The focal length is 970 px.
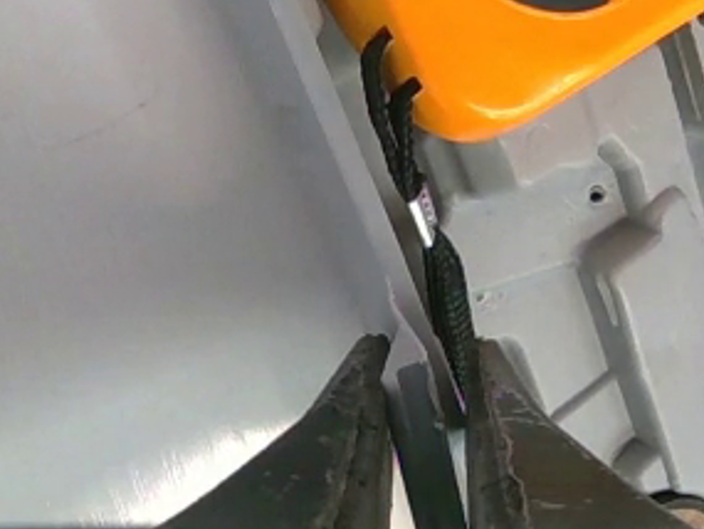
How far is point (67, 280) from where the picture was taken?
141mm

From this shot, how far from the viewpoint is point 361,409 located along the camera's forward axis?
4.43 inches

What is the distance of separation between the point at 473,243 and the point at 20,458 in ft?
0.250

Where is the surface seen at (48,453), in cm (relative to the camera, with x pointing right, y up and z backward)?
(-4.4, -2.7, -14.5)

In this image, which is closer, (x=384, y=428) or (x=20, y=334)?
(x=384, y=428)

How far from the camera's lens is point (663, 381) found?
178mm

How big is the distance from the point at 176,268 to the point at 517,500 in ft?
0.258

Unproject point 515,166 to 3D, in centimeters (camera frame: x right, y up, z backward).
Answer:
(2.7, 1.6, -15.5)

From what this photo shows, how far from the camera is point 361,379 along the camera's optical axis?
0.125m

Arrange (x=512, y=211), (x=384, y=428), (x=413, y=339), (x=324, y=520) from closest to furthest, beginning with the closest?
(x=324, y=520), (x=384, y=428), (x=413, y=339), (x=512, y=211)

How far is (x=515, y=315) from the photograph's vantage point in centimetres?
16.7

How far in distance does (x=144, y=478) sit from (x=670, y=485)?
10.2 cm

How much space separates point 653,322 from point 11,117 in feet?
0.372

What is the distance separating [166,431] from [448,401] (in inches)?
1.85

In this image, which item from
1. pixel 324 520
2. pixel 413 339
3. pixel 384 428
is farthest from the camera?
pixel 413 339

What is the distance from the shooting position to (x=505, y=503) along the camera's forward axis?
0.085 m

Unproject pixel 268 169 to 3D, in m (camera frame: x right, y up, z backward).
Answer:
(-0.013, 0.015, -0.152)

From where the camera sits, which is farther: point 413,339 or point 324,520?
point 413,339

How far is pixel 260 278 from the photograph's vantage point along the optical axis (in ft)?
0.509

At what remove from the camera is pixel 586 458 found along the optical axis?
9.5 centimetres

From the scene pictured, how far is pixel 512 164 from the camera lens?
0.154 metres
